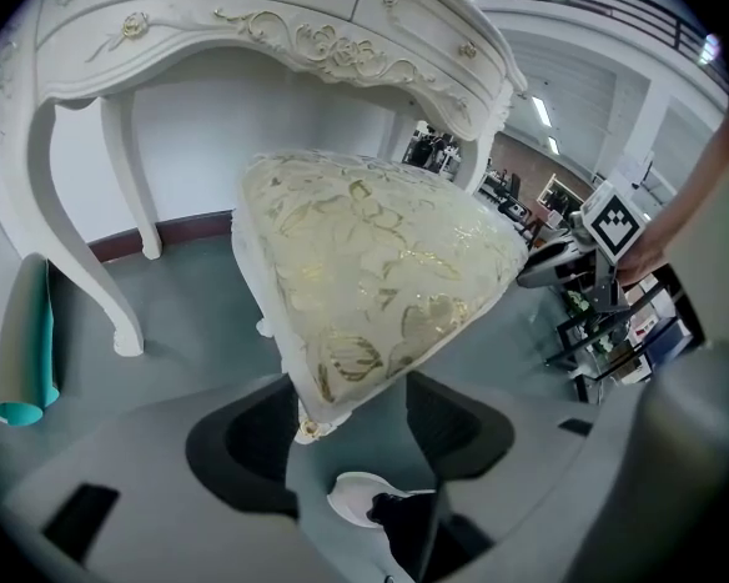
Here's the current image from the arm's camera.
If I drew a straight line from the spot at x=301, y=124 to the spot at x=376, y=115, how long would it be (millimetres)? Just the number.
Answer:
297
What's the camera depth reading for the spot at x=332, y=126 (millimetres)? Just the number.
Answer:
531
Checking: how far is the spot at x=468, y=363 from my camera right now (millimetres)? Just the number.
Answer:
601
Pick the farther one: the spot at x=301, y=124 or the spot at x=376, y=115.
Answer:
spot at x=376, y=115
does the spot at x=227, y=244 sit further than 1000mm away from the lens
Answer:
No
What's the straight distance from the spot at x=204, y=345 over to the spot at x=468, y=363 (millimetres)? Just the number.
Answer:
809
